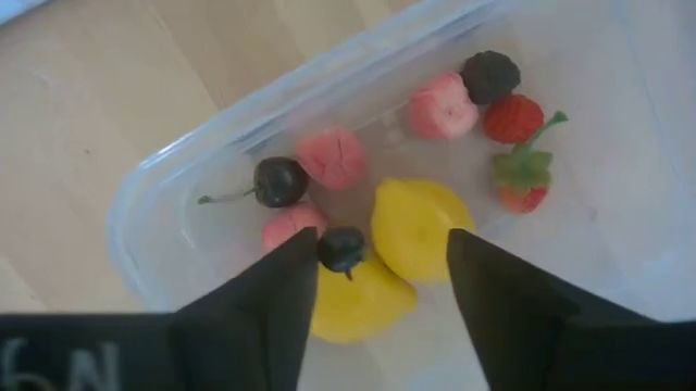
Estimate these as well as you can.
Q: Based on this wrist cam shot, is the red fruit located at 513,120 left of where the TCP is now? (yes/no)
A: No.
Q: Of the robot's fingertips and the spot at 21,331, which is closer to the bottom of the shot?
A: The spot at 21,331.
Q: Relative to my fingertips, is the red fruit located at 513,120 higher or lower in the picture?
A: Higher.
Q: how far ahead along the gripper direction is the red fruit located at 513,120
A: Approx. 6.2 cm.
